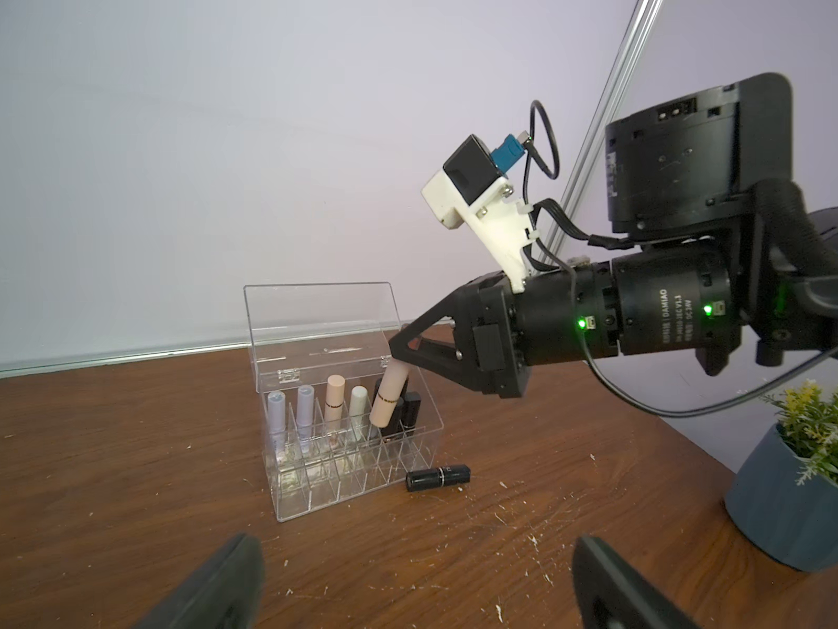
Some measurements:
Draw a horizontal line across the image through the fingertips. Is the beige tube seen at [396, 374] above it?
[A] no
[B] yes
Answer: B
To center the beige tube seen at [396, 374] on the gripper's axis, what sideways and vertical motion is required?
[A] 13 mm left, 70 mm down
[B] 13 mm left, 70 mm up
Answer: A
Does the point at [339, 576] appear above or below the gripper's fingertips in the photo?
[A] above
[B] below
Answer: B
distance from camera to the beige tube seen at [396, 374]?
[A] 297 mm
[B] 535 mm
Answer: A
